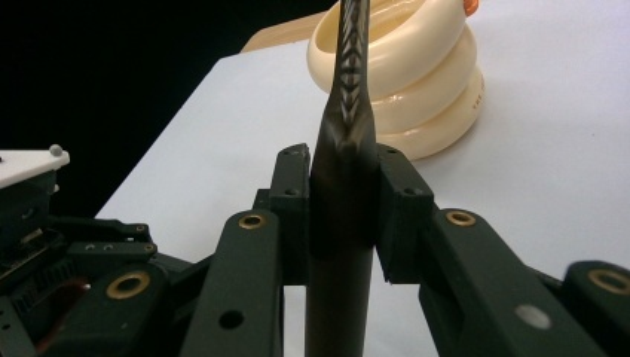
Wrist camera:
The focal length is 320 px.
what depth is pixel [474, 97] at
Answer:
8.4 inches
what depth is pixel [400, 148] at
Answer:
9.1 inches
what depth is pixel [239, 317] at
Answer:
2.0 inches
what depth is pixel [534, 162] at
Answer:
7.7 inches
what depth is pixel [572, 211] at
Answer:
6.7 inches
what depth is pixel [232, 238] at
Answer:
2.7 inches
